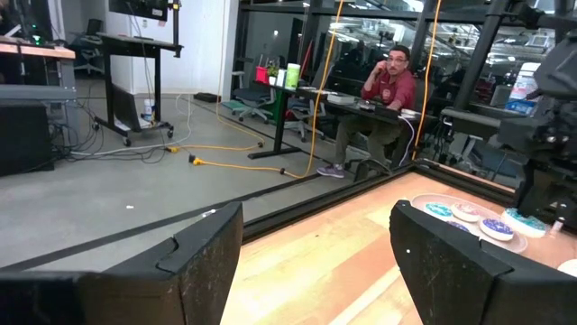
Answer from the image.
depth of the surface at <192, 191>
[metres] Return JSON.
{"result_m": 2.056}
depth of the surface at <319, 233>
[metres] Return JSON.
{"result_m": 0.434}
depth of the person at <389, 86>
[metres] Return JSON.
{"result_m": 2.200}
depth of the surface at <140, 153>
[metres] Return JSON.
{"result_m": 2.509}
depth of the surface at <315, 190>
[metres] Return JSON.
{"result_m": 2.391}
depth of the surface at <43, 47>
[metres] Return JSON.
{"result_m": 2.004}
